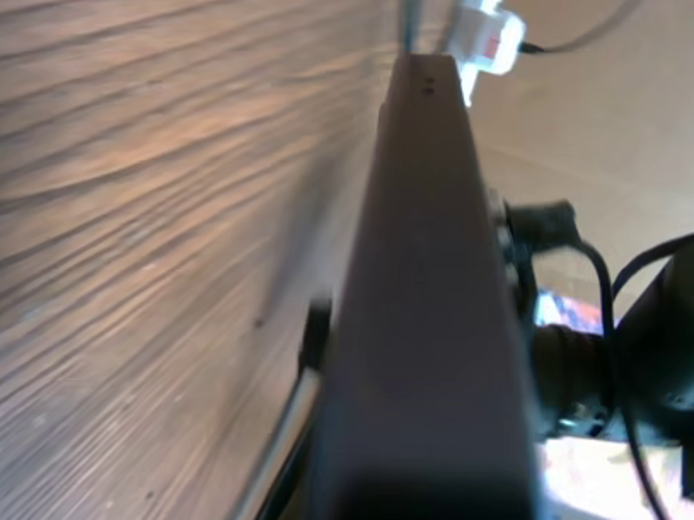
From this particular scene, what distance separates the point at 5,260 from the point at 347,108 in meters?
0.21

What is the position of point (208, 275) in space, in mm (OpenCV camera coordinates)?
(-51, 6, 210)

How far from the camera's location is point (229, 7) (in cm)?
15.9

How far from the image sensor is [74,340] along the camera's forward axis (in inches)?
5.85

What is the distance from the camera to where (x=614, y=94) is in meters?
0.81

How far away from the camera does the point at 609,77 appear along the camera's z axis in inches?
31.81

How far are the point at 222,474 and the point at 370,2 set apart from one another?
26.7 cm

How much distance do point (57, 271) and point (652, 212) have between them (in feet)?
3.07

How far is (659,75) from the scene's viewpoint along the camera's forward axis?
0.78 meters

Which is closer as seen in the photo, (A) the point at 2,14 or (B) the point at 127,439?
(A) the point at 2,14

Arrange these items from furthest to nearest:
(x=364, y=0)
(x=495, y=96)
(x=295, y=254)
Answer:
(x=495, y=96), (x=295, y=254), (x=364, y=0)

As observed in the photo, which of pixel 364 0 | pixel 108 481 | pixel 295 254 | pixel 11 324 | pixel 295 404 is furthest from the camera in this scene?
pixel 295 404

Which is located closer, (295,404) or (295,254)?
(295,254)

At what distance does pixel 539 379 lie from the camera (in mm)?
276

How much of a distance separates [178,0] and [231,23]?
27mm

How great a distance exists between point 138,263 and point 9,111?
0.07 meters

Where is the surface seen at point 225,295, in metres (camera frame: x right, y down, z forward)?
(-0.050, 0.015, 0.233)

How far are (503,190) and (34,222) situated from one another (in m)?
0.90

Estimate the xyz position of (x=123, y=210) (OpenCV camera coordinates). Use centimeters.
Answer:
(-5.8, -1.3, 14.9)

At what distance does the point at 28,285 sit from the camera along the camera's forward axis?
0.414 ft

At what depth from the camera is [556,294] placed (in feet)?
3.25

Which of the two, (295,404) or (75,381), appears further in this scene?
(295,404)

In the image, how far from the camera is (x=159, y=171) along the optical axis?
0.516ft
